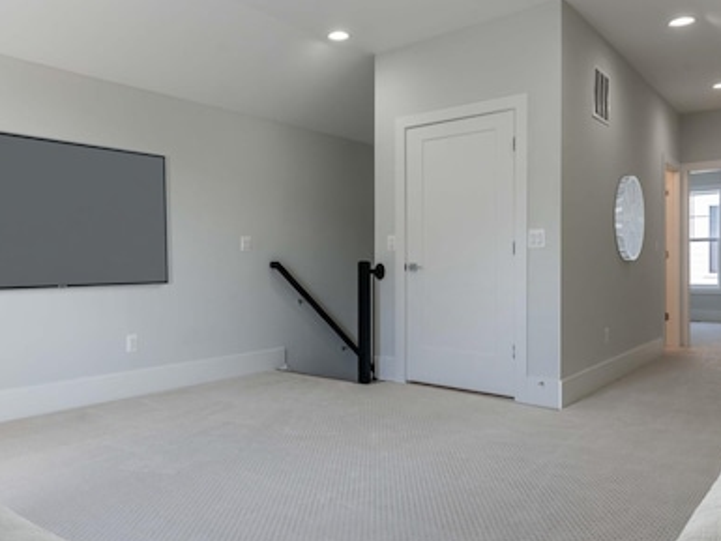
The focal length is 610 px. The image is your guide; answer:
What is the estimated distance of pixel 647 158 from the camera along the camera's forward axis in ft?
19.1

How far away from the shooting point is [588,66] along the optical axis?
14.5 feet

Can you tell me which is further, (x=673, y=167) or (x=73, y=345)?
(x=673, y=167)

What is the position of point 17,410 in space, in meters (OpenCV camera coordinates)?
(-2.16, 0.89, 3.73)

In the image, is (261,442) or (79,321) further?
(79,321)

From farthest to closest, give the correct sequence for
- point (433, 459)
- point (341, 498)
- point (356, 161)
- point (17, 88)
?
point (356, 161)
point (17, 88)
point (433, 459)
point (341, 498)

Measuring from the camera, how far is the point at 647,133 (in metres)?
5.82

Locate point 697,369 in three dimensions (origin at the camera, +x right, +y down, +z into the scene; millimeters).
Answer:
(2897, 864, 5445)

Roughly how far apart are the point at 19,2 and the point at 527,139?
3.14 m

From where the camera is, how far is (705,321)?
32.6 ft

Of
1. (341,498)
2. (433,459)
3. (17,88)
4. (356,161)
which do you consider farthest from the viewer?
(356,161)

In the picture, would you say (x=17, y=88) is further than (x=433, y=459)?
Yes

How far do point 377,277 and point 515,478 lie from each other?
2.36 metres

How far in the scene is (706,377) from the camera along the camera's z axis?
16.7 feet

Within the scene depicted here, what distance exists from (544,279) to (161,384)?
286 cm

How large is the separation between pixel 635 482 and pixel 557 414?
1.16 meters

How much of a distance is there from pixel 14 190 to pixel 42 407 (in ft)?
4.60

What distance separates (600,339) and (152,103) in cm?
380

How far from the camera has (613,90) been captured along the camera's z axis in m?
4.92

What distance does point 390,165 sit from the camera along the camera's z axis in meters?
4.73

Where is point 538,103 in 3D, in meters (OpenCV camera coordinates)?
(1.14, -1.07, 4.06)

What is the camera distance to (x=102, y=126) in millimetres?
4291

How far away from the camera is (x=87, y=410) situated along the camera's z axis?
3.92m
